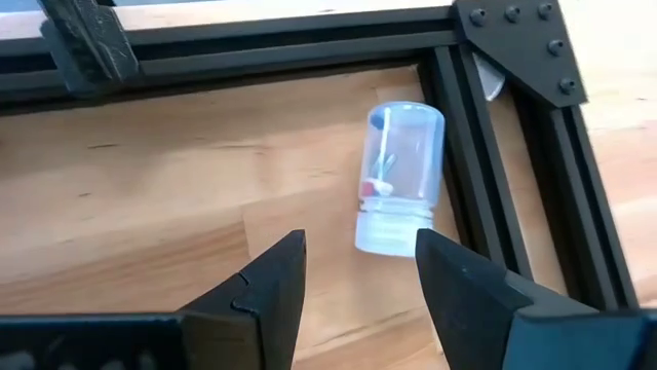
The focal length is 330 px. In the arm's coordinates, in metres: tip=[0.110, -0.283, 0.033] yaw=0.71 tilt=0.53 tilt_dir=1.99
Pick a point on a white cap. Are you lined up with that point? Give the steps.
White cap: at (386, 230)
Where the gripper would land: (339, 240)
Offset right in the picture ≈ 0.015 m
Offset up in the picture ≈ 0.004 m
Picture right, in the arm's axes = (cos(yaw), sin(yaw)) = (cos(0.71), sin(0.71)) = (0.758, 0.652)
Picture up, in the arm's axes = (-sin(yaw), cos(yaw)) = (-0.652, 0.758)
Move = offset right × picture right + offset up × picture up = 0.015 × (0.758, 0.652) + 0.004 × (-0.652, 0.758) = (0.009, 0.013) m
Target = tip + move = (0.110, -0.283) + (0.009, 0.013) = (0.119, -0.270) m
Distance to move = √(0.009² + 0.013²) = 0.016 m
Lined up (within 0.02 m)? 0.016 < 0.02, so yes
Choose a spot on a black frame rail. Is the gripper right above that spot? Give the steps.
Black frame rail: at (58, 66)
Where the gripper would land: (339, 240)
Offset right in the picture ≈ -0.107 m
Offset up in the picture ≈ 0.059 m
Picture right, in the arm's axes = (cos(yaw), sin(yaw)) = (cos(0.71), sin(0.71)) = (0.758, 0.652)
Picture up, in the arm's axes = (-sin(yaw), cos(yaw)) = (-0.652, 0.758)
Move = offset right × picture right + offset up × picture up = -0.107 × (0.758, 0.652) + 0.059 × (-0.652, 0.758) = (-0.120, -0.025) m
Target = tip + move = (0.110, -0.283) + (-0.120, -0.025) = (-0.010, -0.308) m
Distance to move = √((-0.120)² + (-0.025)²) = 0.123 m
Lined up (within 0.02 m)? 0.123 ≥ 0.02, so no
